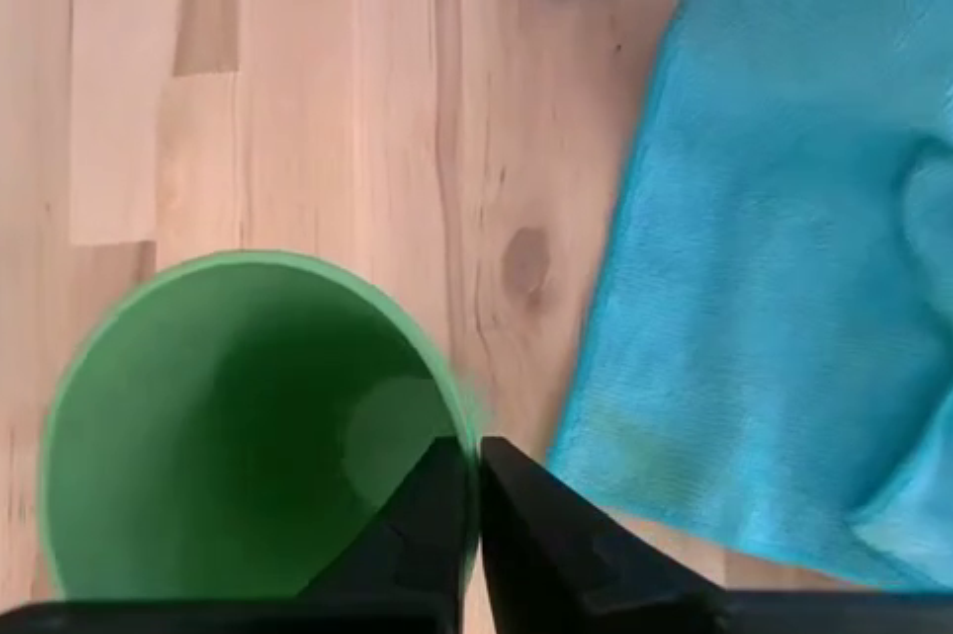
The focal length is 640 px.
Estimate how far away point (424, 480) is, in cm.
8.6
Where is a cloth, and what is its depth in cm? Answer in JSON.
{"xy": [801, 403], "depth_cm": 20.8}
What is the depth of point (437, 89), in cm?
24.5
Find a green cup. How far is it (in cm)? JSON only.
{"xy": [259, 396], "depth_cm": 15.3}
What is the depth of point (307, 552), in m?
0.156
